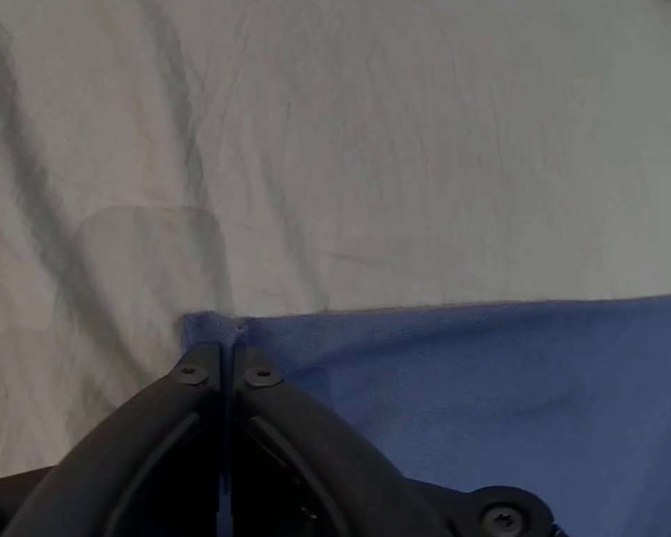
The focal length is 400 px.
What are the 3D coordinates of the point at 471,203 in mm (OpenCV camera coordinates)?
(57, -25, 163)

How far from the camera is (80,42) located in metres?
0.12

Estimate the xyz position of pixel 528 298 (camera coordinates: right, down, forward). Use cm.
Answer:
(8.0, 1.6, 15.9)

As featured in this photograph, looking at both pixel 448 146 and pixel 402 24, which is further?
pixel 402 24

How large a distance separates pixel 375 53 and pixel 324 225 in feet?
0.32

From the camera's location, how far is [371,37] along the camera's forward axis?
0.18m

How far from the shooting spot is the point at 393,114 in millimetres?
165

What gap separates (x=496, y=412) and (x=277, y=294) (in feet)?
0.31

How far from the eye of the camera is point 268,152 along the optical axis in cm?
13.9

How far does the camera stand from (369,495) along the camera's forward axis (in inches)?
2.36

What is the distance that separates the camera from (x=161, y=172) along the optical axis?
0.12m

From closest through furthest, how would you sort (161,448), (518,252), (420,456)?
(161,448) → (420,456) → (518,252)

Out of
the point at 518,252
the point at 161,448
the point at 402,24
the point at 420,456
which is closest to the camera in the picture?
the point at 161,448

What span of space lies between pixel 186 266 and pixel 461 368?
0.10 meters

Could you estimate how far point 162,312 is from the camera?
11.2 cm

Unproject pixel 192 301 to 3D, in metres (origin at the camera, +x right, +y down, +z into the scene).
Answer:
(-0.042, 0.011, 0.116)

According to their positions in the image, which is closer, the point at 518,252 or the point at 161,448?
the point at 161,448

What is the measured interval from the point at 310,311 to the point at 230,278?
2.7cm

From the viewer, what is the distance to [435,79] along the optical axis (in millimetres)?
181

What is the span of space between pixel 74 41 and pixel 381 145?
140 millimetres

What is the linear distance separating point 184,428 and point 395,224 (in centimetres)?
10.2

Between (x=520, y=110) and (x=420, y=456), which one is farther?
(x=520, y=110)

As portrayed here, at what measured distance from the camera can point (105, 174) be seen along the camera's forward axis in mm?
115
